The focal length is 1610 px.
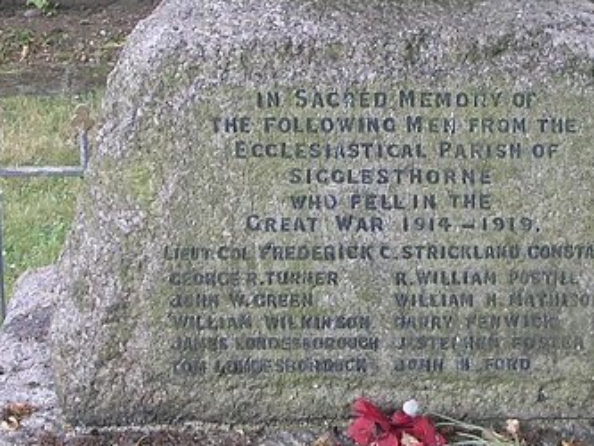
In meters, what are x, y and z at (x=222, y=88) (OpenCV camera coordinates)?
(-0.16, -0.28, 3.41)

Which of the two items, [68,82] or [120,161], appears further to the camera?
[68,82]

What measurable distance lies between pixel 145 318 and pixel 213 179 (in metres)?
0.34

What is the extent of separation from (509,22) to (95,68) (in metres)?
5.62

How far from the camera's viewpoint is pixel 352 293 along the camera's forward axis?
3.52 m

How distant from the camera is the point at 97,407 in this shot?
3553mm

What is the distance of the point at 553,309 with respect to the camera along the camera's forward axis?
3.50 m

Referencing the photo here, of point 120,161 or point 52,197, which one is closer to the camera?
point 120,161

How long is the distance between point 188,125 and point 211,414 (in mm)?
644

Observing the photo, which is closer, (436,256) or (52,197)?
(436,256)

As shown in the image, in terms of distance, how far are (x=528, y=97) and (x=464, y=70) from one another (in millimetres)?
147

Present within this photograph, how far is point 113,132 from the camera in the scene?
11.4 ft

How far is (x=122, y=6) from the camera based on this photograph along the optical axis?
10138 mm

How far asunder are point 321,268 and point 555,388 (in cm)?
58

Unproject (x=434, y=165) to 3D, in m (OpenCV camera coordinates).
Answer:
(0.29, -0.12, 3.45)

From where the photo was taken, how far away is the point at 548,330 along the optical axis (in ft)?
11.5

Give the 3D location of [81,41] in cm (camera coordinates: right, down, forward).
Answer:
(-124, -104, 940)

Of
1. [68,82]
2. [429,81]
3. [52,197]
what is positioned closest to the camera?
[429,81]

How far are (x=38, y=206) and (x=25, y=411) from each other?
306 cm

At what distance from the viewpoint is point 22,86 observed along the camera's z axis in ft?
28.0

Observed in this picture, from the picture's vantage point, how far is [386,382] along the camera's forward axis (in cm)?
357

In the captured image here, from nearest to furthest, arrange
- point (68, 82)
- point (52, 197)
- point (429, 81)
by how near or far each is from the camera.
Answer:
point (429, 81) → point (52, 197) → point (68, 82)

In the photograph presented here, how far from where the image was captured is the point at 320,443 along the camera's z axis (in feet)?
11.3
